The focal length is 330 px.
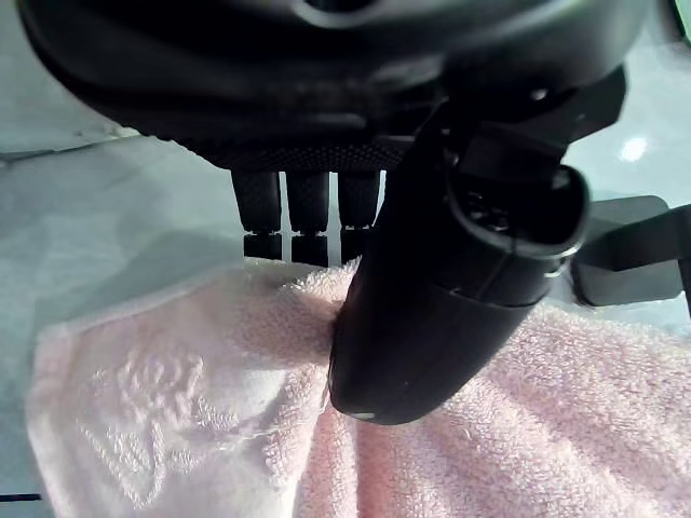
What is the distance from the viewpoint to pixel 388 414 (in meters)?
0.078

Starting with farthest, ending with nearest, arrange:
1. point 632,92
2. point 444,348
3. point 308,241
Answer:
point 632,92
point 308,241
point 444,348

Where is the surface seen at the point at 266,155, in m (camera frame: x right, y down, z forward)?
(-0.020, -0.025, 0.069)

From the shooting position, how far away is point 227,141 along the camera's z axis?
6.1cm

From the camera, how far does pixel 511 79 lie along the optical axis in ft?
0.146

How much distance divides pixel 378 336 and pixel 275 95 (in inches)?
1.78

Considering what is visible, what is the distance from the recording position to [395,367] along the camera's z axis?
2.57 inches

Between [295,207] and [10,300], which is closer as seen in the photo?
[295,207]

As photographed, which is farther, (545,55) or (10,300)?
(10,300)

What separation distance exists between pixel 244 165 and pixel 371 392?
0.059 meters

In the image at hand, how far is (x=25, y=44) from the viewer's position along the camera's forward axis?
0.430 ft

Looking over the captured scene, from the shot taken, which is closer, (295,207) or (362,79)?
(362,79)

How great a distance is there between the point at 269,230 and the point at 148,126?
7.9 centimetres

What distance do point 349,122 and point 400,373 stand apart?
0.048 metres

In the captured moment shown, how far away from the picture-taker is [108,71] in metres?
0.044

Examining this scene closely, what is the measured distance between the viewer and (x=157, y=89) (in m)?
0.046

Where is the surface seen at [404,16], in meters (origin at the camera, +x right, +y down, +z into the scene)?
(0.005, -0.031, 0.039)

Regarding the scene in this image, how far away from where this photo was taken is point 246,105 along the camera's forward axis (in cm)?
4.9

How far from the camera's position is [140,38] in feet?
0.132

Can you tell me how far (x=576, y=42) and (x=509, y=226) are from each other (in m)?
0.024

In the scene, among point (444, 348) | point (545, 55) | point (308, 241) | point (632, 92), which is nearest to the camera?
point (545, 55)

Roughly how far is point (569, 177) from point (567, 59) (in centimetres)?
1.9

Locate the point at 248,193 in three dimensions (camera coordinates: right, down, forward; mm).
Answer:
(-43, -30, 125)
